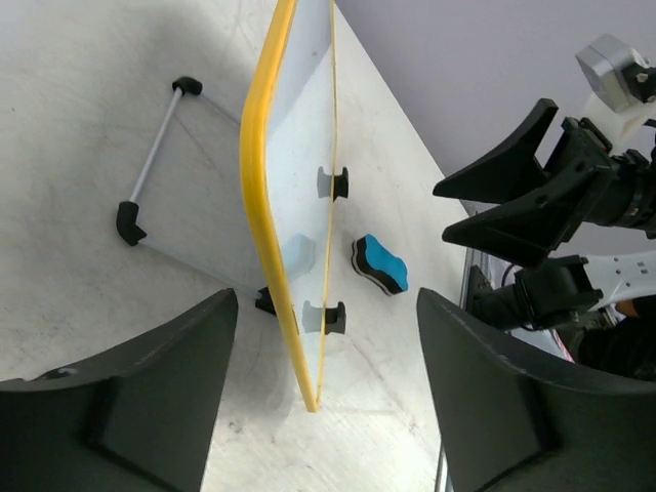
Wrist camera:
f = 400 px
What's the depth to the point at <7, 211>? (in millimeters)
189
What's the depth to the point at <625, 407>? (in millimeters)
45
What's the depth to the point at <2, 308>? (in millimeters)
173
What's the depth to the point at <441, 426>? (in millimeters)
120
What's the depth to the point at <122, 284>? (in millimeters)
218
What's the depth to the point at <505, 29>? (in millimeters)
660
Report the depth value at the point at <341, 393>. (in millimeters)
313
